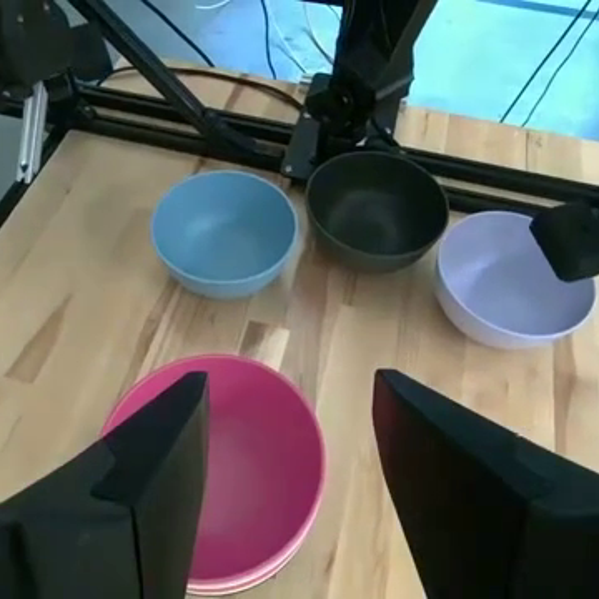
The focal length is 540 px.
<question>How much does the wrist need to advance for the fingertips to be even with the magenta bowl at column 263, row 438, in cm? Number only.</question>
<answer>23.4</answer>
